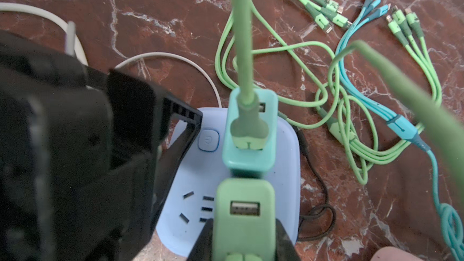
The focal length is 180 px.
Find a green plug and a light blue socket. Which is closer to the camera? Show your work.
Green plug: pixel (320, 20), depth ≈ 20.2 cm
Light blue socket: pixel (239, 163), depth ≈ 7.9 cm
Compare the depths: 7.9 < 20.2
Closer: light blue socket
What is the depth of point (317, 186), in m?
0.17
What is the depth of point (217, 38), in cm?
19.1
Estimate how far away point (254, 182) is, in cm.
7.7
